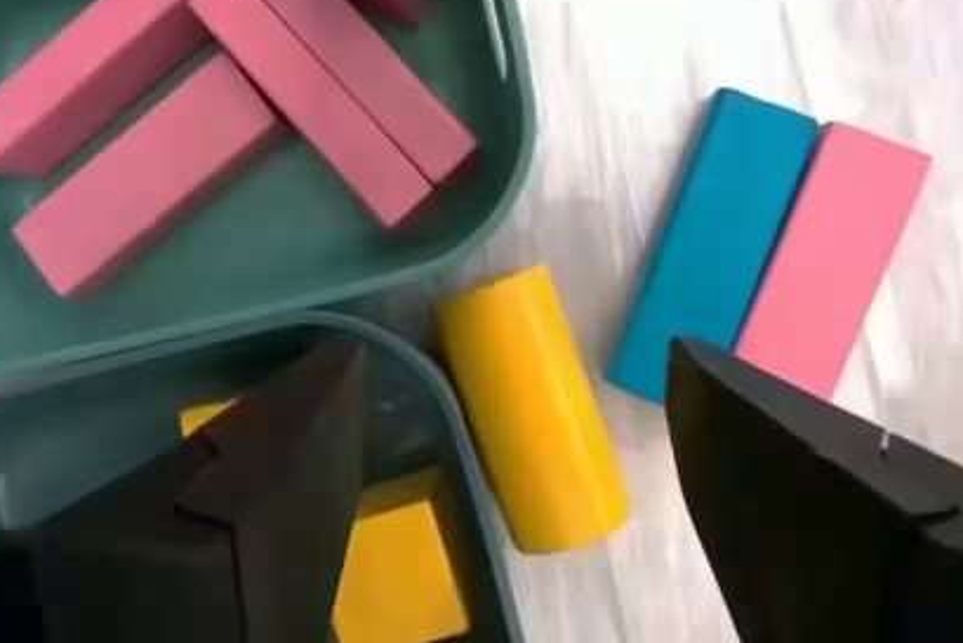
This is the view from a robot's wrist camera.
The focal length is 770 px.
If someone meant to list the yellow cylinder at pixel (507, 333) and the blue block at pixel (735, 189) from right to left but mistakenly went left to right, which would they name first, the yellow cylinder at pixel (507, 333) or the blue block at pixel (735, 189)?
A: the yellow cylinder
B: the blue block
A
Suppose the robot spins its wrist half a turn around the camera's viewing axis. Would the pink block at pixel (135, 34) then appear left or right of the yellow cylinder at pixel (507, 333)?
A: left
B: right
B
Which direction, left or right, in the image should the blue block at pixel (735, 189) be carried to place it onto the pink block at pixel (135, 34)?
A: right
B: left
B
